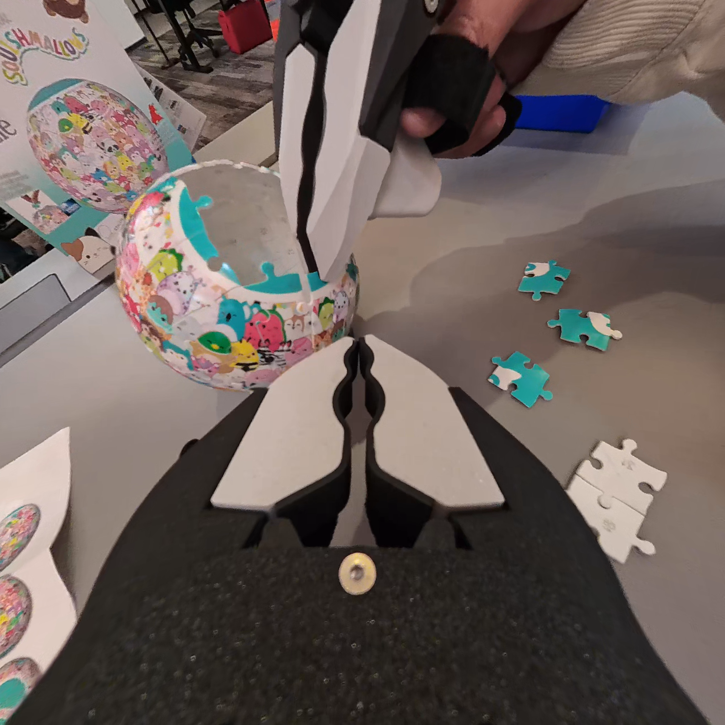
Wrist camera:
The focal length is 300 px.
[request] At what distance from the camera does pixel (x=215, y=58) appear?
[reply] From the lens, pixel (x=215, y=58) is about 129.8 in away.
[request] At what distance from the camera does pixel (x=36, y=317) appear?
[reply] From the lens, pixel (x=36, y=317) is about 13.9 in away.
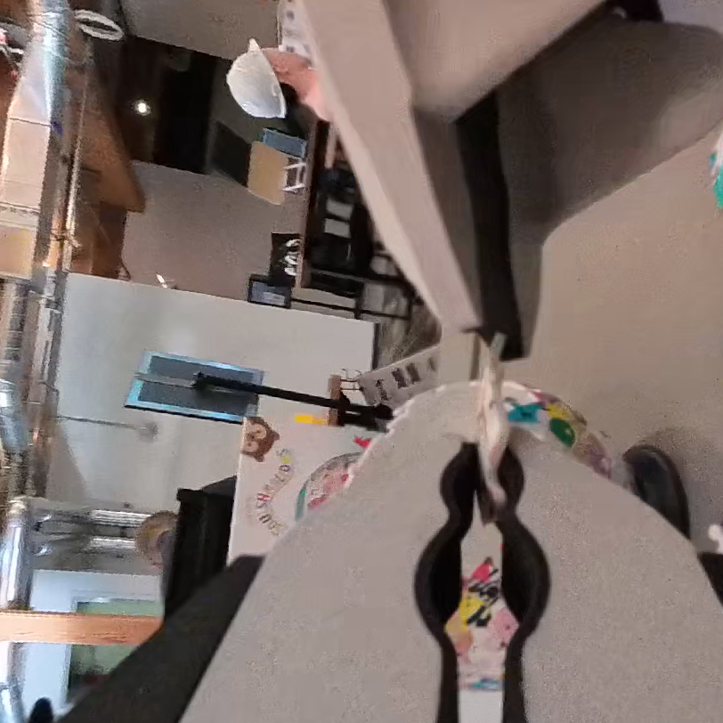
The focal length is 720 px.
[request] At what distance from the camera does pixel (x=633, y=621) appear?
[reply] From the lens, pixel (x=633, y=621) is about 3.0 in away.
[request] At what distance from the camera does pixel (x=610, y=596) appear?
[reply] From the lens, pixel (x=610, y=596) is about 3.1 in away.
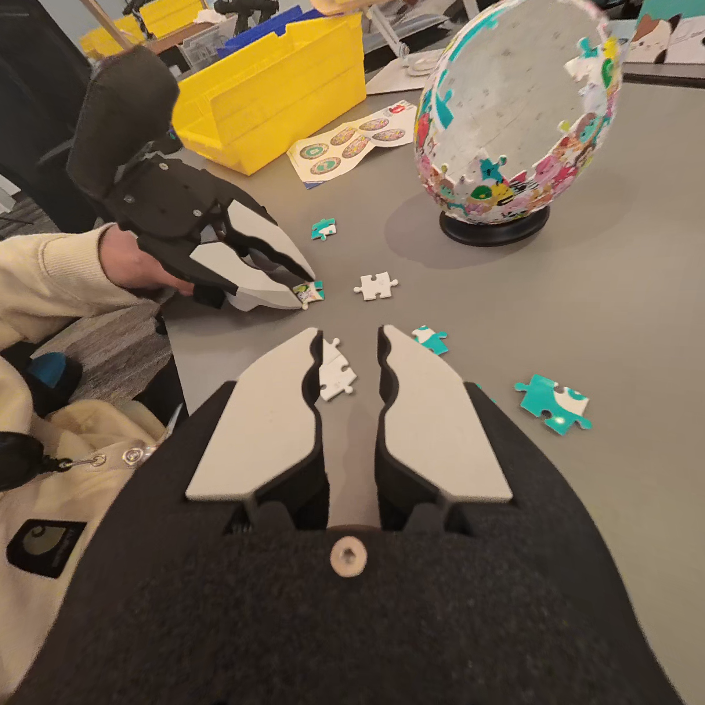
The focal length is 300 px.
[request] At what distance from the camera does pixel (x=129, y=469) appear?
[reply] From the lens, pixel (x=129, y=469) is about 9.4 in away.
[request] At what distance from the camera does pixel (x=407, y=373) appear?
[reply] From the lens, pixel (x=407, y=373) is about 3.8 in away.
